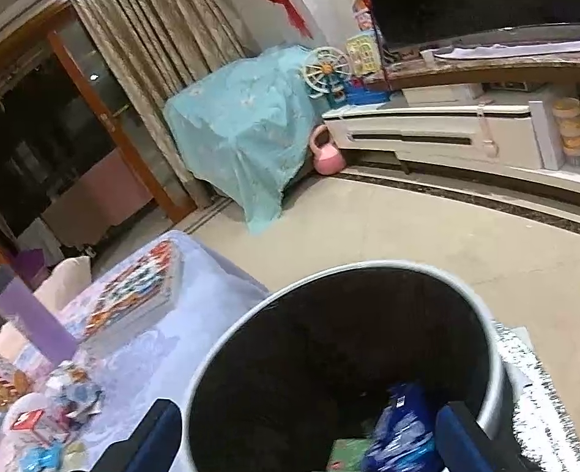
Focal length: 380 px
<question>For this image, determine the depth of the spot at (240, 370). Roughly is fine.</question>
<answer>273 mm</answer>
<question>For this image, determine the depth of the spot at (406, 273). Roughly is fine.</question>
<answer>252 mm</answer>
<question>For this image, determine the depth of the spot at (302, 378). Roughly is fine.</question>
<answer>303 mm</answer>
